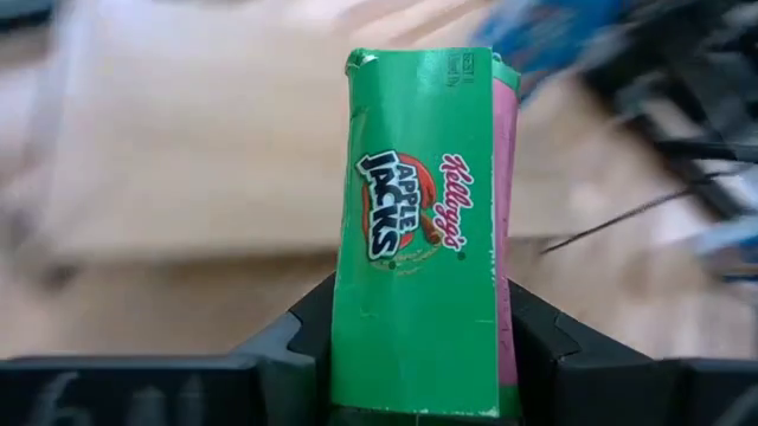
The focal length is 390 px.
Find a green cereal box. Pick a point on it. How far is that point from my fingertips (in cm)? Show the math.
Where the fingertips would meet: pixel (417, 283), depth ≈ 11.0 cm
Green cereal box: pixel (424, 361), depth ≈ 6.1 cm
Ahead = object depth - fingertip depth = 6.1 - 11.0 = -4.9 cm
Right of the fingertips ≈ -0.3 cm
Down from the fingertips ≈ 0.4 cm
Total distance = sqrt(ahead^2 + right^2 + down^2) = sqrt((-4.9)^2 + (-0.3)^2 + 0.4^2) = 4.9 cm
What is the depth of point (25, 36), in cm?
26.2
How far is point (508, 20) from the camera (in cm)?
34.1
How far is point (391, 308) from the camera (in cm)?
6.4
